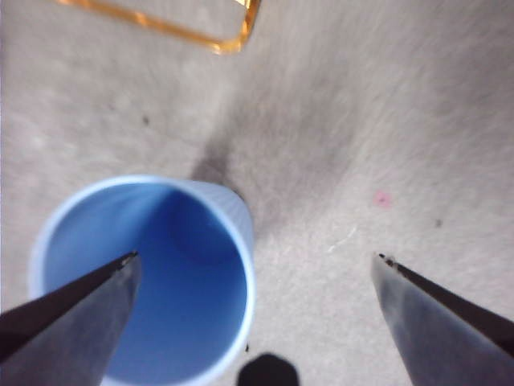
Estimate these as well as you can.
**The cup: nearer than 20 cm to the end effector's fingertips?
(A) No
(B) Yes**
(B)

